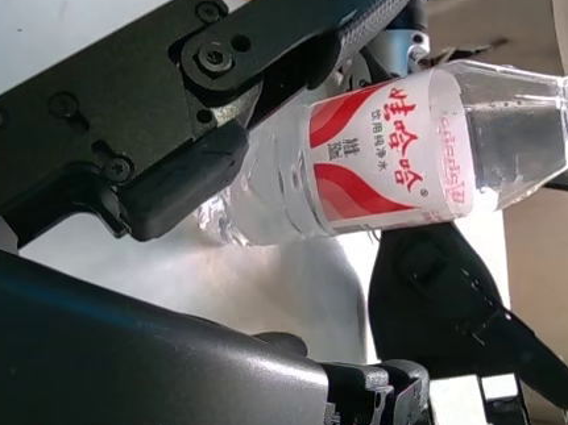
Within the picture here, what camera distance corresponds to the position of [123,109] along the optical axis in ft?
0.251

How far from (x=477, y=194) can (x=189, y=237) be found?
12.3 cm

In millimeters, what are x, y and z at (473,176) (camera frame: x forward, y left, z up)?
(165, -61, 11)

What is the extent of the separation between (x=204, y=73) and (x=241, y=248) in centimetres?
18.1

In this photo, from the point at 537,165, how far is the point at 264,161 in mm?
95

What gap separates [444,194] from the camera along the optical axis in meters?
0.167

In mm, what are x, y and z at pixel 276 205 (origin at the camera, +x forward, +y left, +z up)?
(201, 3, 2)

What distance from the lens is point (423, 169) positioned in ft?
0.545

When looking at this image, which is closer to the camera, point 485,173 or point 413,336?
point 485,173

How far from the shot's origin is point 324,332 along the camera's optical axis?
12.04 inches

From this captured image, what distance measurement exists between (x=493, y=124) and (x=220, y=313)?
0.143 meters

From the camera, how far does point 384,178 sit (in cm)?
17.3

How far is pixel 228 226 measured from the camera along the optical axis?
0.231 metres

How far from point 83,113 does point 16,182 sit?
0.013m

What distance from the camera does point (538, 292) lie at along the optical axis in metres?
2.160

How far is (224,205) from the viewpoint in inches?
8.71

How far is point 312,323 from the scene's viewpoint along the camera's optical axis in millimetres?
297

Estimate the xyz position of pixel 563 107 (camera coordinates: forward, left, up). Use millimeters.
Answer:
(159, -86, 32)
